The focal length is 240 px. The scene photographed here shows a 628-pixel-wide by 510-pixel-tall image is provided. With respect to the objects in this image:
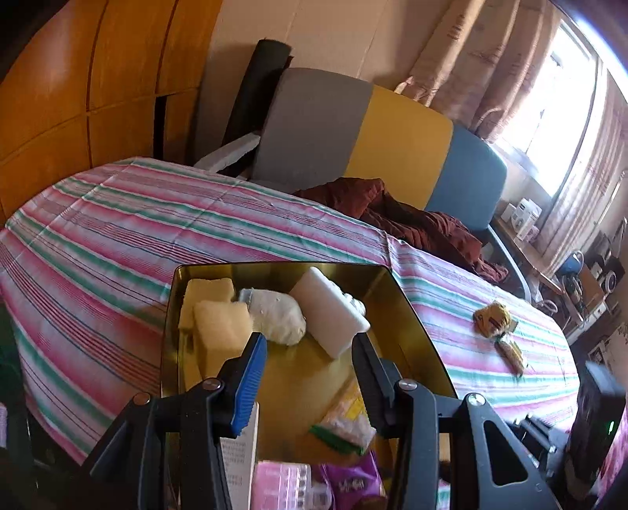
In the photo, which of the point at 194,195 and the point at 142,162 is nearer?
the point at 194,195

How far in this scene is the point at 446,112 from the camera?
2.694 feet

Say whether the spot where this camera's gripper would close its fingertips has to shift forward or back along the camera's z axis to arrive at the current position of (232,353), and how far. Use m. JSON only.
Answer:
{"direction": "forward", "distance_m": 0.039}

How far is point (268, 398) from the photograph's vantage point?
216 mm

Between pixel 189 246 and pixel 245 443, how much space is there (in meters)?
0.290

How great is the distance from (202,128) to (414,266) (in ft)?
4.360

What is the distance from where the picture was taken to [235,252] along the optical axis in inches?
13.79

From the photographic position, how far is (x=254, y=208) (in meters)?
0.445

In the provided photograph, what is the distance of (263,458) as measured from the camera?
0.169 meters

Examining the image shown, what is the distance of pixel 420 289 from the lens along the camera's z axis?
0.402m

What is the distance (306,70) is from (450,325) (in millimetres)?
1040

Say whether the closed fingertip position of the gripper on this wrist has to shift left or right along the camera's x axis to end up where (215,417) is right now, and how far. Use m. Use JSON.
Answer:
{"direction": "left", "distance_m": 0.030}

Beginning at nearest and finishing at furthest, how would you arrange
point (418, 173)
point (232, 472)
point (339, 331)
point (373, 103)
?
point (232, 472) < point (339, 331) < point (373, 103) < point (418, 173)

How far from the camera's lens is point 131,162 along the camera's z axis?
0.479m

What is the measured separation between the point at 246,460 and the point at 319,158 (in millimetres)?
974

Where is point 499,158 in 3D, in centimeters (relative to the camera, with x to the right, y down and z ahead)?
(90.6, -55.2, 78.2)

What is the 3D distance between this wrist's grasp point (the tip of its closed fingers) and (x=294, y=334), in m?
0.123

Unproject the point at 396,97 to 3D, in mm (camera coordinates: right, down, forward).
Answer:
(356, -717, 739)

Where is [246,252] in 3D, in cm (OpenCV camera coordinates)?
(-9.4, -3.2, 35.7)

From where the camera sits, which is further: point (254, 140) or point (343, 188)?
point (254, 140)

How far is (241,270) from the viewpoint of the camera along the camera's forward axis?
27.4 centimetres

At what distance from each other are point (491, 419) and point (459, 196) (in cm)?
109.8

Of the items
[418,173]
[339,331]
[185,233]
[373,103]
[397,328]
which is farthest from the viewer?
[418,173]

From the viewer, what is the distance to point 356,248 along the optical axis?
434mm

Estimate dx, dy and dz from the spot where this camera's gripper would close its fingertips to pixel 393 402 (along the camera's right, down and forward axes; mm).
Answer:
(30, 10, -59)

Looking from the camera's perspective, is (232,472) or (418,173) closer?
(232,472)

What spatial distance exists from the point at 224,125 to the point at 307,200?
97.3cm
